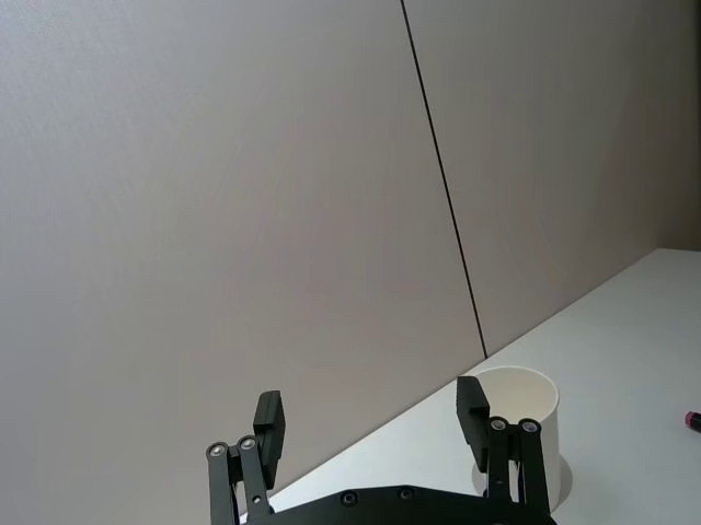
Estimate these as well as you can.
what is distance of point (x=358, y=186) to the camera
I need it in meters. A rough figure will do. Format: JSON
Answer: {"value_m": 0.50}
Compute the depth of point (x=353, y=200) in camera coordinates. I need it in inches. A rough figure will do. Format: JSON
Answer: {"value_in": 20}
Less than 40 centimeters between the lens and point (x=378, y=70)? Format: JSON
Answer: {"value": false}
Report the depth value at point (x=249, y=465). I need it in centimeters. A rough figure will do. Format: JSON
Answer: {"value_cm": 15}
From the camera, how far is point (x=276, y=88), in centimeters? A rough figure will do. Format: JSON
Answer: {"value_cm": 44}
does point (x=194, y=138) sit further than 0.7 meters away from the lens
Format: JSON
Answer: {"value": false}
